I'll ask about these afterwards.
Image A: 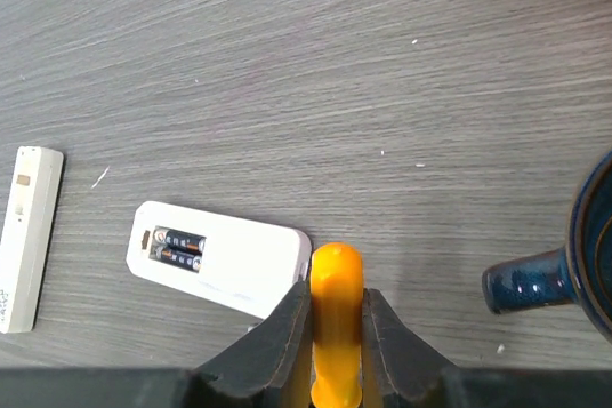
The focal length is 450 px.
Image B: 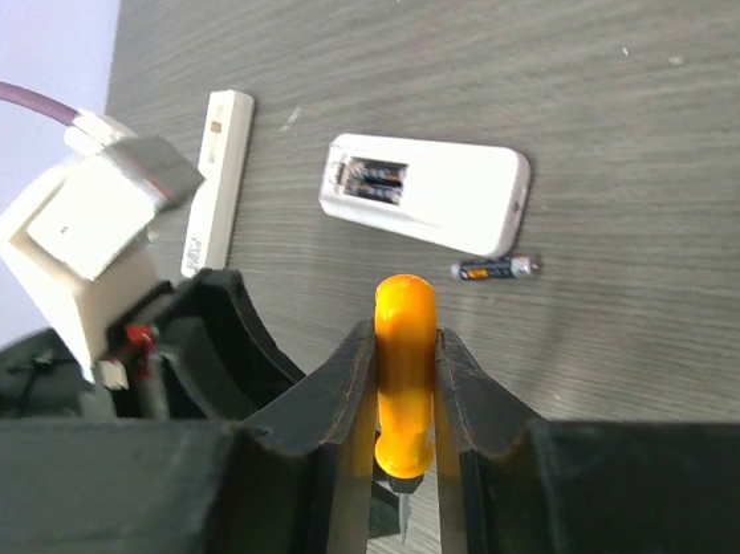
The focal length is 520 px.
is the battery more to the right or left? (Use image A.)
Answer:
left
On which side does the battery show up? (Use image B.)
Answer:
right
